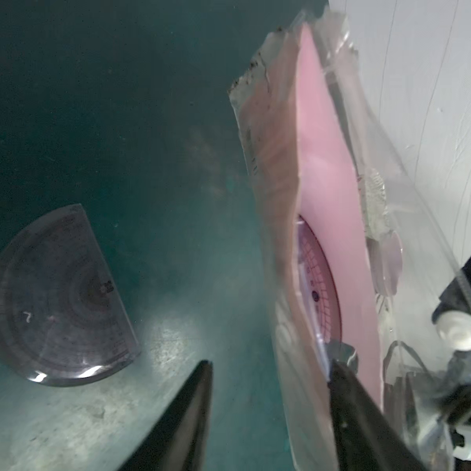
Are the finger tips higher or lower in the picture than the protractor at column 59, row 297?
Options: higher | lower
lower
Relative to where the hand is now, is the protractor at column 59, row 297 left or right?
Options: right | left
left
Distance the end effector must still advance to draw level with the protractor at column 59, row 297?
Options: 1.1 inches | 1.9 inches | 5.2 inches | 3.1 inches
1.9 inches
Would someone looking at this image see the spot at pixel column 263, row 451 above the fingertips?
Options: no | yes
no
